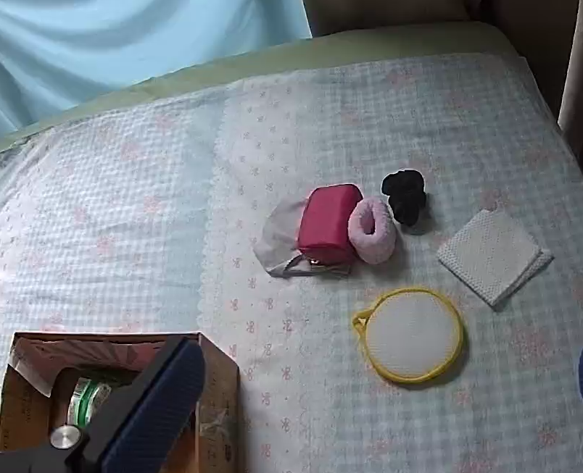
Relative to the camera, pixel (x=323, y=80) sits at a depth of 75.5 centimetres.
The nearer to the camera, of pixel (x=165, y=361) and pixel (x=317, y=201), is pixel (x=165, y=361).
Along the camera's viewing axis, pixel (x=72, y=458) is 7.4 centimetres out.
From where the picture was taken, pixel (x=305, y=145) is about 68.2 centimetres away.
